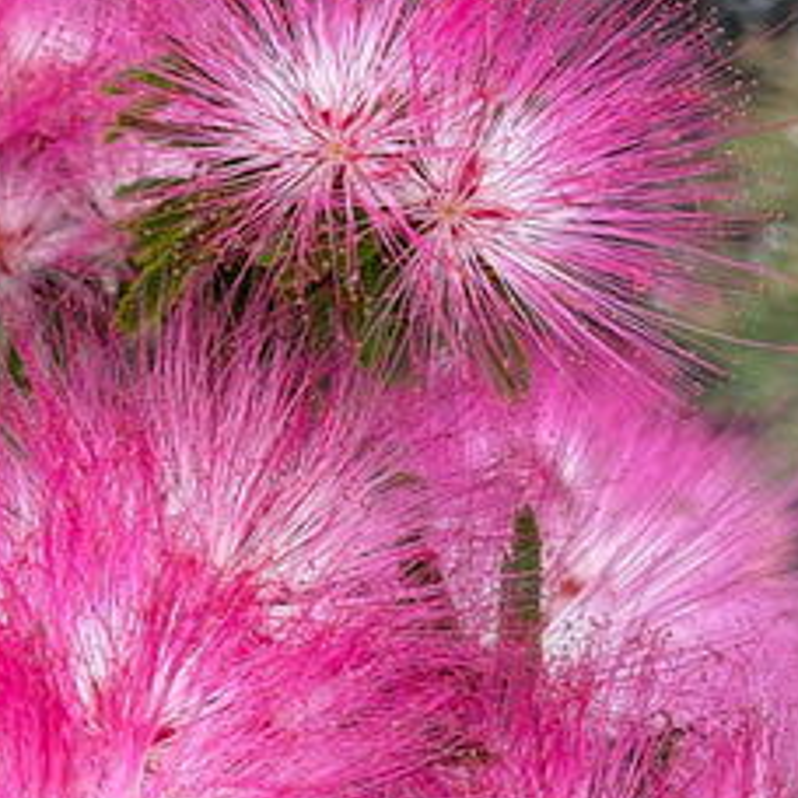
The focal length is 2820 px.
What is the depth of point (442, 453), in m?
0.295
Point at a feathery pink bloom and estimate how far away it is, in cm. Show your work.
Location: (446, 124)
Edges: (166, 19), (719, 229)
Apparent span = sqrt((719 - 166)**2 + (229 - 19)**2) = 592 px
Physical span ~ 6.2 cm
Depth = focal length * physical span / apparent span = 2820 * 6.2 / 592 = 29.5 cm
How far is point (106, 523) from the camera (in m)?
0.268
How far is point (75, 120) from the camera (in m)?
0.307
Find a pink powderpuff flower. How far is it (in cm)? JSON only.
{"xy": [159, 516], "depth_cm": 27.1}
